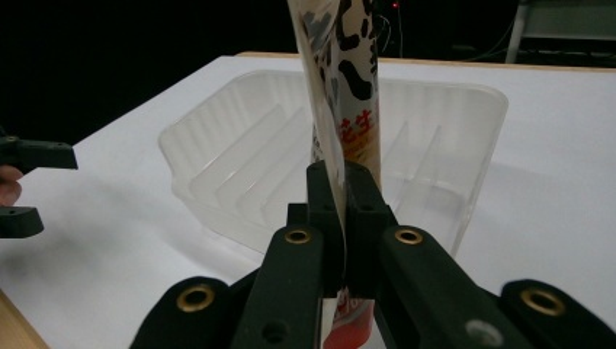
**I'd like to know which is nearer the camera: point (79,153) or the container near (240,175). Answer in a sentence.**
The container near (240,175) is the nearer one.

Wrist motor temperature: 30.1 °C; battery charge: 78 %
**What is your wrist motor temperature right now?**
My wrist motor temperature is 30.1 °C.

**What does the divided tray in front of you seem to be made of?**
Translucent plastic

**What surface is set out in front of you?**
It is a white tabletop with a light wood-coloured edge.

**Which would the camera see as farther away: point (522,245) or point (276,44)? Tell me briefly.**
Point (276,44), I'd say.

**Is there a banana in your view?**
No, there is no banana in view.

